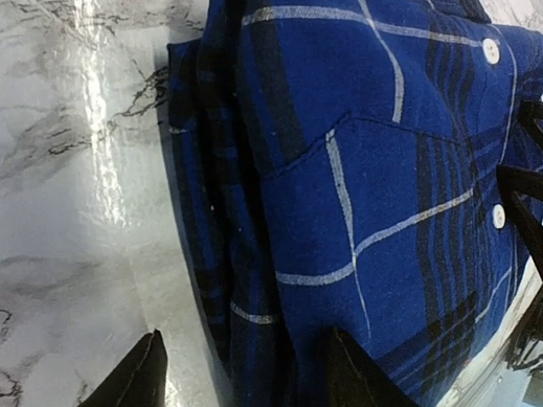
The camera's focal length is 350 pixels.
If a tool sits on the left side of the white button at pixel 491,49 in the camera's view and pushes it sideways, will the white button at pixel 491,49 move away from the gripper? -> yes
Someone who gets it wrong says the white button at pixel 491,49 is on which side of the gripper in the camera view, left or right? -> left
